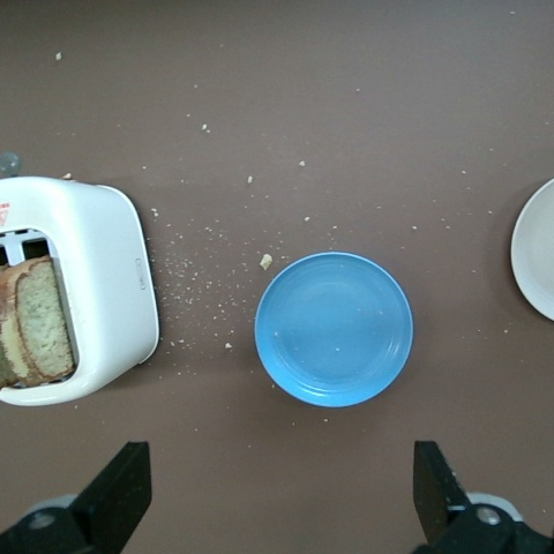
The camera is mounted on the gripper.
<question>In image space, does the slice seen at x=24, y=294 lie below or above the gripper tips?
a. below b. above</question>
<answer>b.</answer>
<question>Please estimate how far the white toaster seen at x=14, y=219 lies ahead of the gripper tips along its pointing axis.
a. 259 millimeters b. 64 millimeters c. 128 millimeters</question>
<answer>a.</answer>
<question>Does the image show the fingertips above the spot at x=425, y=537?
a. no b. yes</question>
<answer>b.</answer>
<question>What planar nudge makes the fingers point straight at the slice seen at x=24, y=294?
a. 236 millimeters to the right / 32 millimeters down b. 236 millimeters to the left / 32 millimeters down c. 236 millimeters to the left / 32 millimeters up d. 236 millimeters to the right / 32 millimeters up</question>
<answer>c.</answer>
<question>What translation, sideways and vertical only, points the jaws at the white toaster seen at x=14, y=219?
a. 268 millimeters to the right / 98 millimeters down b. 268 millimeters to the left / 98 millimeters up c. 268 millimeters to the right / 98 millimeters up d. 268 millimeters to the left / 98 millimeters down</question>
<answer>b.</answer>
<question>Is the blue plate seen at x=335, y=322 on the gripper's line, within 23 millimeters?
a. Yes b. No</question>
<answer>b.</answer>
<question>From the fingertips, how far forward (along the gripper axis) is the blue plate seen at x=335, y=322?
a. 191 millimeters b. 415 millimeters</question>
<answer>b.</answer>
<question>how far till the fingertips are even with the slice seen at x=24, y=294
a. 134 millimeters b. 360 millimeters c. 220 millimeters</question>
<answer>c.</answer>
